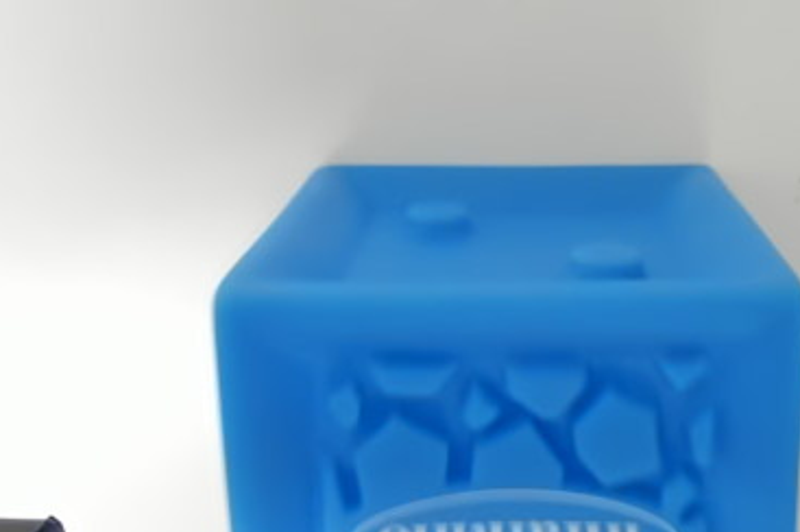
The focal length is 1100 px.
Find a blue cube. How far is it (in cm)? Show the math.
Location: (511, 384)
Endpoints: (229, 473), (796, 473)
Size in the image = 796 - 229 = 567 px
Actual size ≈ 5.4 cm
Depth = focal length × actual size / size in the image = 1100 × 5.4 / 567 = 10.5 cm
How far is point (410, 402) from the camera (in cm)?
10.4
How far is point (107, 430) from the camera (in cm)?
15.7
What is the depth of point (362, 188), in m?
0.140
